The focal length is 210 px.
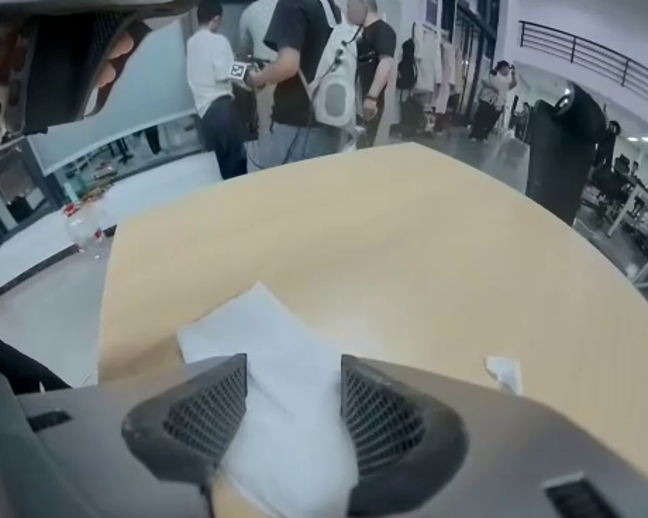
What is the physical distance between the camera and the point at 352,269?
289mm

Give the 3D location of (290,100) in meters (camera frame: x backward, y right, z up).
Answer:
(-0.699, -0.112, 0.612)

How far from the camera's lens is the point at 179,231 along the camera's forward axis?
325 millimetres

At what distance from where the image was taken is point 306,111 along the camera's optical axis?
71.1 cm

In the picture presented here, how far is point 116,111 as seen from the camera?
109.0cm

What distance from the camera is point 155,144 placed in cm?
164.7

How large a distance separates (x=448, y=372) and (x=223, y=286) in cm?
28.2

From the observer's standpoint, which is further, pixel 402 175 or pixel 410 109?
pixel 410 109

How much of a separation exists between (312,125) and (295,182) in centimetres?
44.8

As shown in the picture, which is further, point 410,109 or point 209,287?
point 410,109

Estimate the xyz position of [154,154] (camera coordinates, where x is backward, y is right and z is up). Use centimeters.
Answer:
(-169.7, -177.6, 113.2)

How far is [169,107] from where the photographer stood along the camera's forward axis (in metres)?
1.37

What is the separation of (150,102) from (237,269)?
86.15 inches

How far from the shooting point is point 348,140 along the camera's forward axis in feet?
2.52

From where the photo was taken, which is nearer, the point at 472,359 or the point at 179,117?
the point at 472,359

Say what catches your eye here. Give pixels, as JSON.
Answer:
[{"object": "tissue", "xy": [268, 354]}, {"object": "small white scrap", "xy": [502, 373]}]

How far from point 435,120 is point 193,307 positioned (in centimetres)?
359.3

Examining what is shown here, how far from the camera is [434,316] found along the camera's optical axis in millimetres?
245
